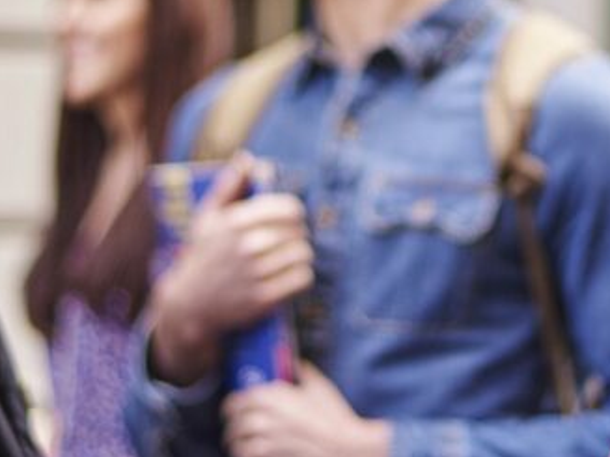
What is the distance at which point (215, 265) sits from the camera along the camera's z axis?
123 inches

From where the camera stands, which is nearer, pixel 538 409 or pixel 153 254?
pixel 538 409

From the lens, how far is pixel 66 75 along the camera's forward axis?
16.8 ft

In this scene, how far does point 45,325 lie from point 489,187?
1.81 meters

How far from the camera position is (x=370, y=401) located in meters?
3.18

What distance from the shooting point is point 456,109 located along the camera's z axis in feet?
10.7

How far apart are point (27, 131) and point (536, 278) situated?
3424 mm

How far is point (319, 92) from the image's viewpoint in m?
3.44

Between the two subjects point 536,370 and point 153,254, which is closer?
point 536,370

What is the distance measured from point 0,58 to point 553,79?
336 cm

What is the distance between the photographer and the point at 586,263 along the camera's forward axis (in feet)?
10.1

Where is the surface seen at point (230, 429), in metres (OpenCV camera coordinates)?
(-0.10, 0.29, 3.17)

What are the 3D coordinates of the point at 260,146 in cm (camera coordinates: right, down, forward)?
(-7, -13, 345)

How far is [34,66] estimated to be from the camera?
635cm

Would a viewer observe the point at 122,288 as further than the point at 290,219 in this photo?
Yes

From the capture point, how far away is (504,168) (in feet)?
10.3

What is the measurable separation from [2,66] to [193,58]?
140 centimetres

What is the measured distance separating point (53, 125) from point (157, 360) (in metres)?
1.98

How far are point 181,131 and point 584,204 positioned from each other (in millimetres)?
853

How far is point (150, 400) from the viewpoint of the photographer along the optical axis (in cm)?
332

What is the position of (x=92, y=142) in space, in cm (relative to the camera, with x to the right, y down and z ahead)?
(-48, -20, 512)
